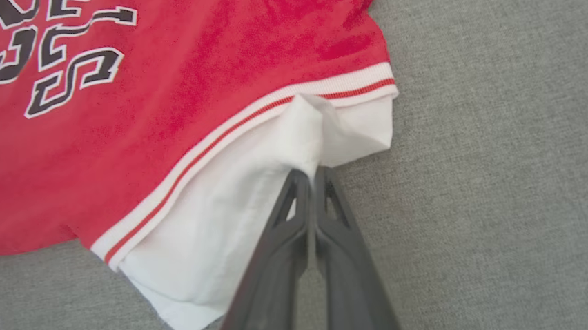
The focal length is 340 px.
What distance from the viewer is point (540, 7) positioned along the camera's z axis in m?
0.143

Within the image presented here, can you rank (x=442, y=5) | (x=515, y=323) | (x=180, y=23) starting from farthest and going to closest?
(x=180, y=23) > (x=442, y=5) > (x=515, y=323)

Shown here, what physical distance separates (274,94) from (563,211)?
0.128 meters

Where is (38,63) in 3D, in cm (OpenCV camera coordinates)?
(-14.8, -5.9, 20.1)

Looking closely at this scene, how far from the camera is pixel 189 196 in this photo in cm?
15.1

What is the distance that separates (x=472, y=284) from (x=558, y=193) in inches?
2.01

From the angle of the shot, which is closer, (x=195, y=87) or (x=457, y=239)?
(x=457, y=239)

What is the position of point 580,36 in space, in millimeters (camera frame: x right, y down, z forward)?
(129, -57, 137)

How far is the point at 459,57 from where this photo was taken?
0.148 m

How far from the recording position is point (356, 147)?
0.463 ft

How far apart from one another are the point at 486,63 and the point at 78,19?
0.735ft

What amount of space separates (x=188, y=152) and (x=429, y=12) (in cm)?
13.2

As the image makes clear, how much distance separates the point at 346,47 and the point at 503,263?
113 mm

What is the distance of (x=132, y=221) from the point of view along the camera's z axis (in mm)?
158

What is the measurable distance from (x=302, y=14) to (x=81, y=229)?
0.145 metres

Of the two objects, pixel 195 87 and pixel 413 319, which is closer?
pixel 413 319

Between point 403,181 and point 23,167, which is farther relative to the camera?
point 23,167

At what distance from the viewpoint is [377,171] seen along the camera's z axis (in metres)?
0.148

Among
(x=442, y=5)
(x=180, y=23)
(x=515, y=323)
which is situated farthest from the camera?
(x=180, y=23)

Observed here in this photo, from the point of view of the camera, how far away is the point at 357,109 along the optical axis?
0.466 ft

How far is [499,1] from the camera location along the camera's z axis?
0.488 ft

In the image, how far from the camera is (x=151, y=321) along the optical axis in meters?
0.165

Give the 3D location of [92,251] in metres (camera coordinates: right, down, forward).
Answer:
(-0.098, 0.042, 0.176)
